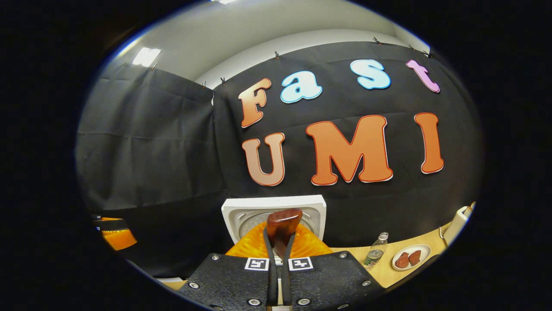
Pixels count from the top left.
- If I'm looking through this camera, how far away is the point at (373, 238) (meters)? Leave out the unit.
= 0.416
- If I'm looking through this camera, how far away is the point at (217, 71) (meters)? Leave out the unit.
= 1.091
- If I'm looking through this camera, how far away is the point at (164, 170) (meters)? Leave out the unit.
= 0.526
- If I'm looking through this camera, how far away is the point at (223, 66) (meters)? Leave out the unit.
= 1.051
- If I'm looking through this camera, how far away is the point at (286, 159) (meters)? Leave out the unit.
= 0.649
